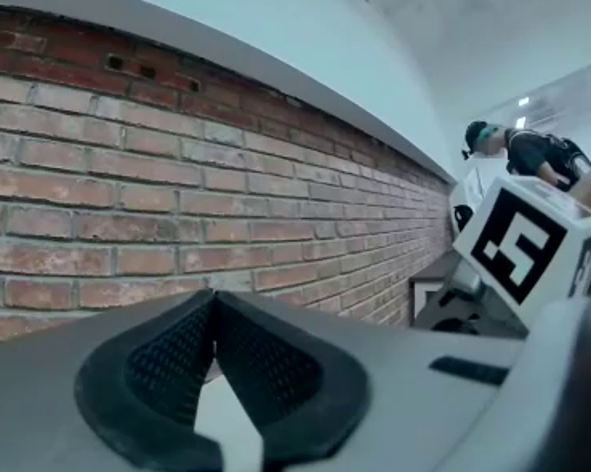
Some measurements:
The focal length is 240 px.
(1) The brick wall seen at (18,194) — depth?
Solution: Somewhere near 0.216 m.
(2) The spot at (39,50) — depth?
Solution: Somewhere near 0.193 m.
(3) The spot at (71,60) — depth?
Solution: Somewhere near 0.248 m.
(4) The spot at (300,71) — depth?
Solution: Somewhere near 0.568 m.
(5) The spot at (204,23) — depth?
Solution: Somewhere near 0.343 m.
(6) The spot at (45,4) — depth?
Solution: Somewhere near 0.144 m.
